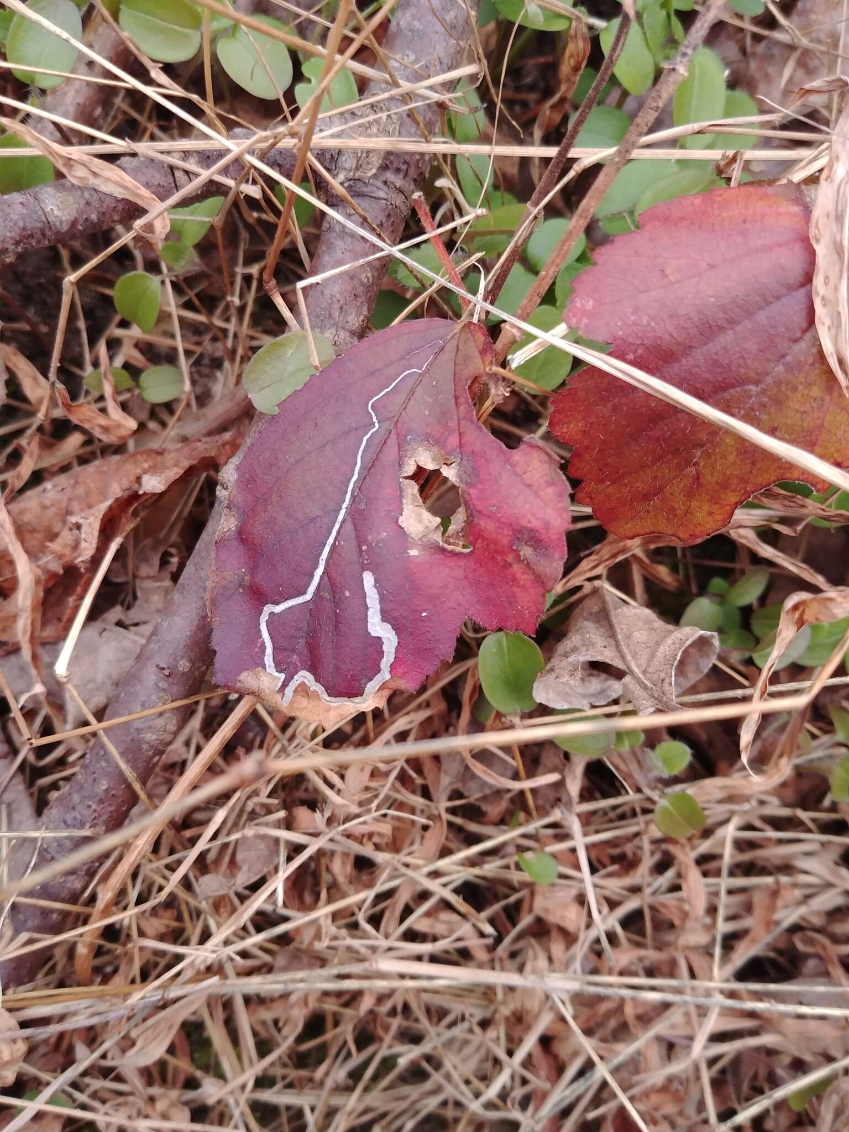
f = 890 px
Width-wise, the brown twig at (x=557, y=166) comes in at 0.2 cm.
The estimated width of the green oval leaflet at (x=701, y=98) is 0.9 cm.
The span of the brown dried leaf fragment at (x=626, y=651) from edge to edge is 2.2 cm.
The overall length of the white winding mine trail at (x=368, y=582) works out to 5.5 cm.
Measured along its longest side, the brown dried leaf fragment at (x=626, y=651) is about 3.3 cm.
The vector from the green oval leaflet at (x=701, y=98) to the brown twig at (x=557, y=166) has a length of 4.8 cm.
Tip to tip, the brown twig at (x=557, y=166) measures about 4.9 cm.
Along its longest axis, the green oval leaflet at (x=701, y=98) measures 1.9 cm.
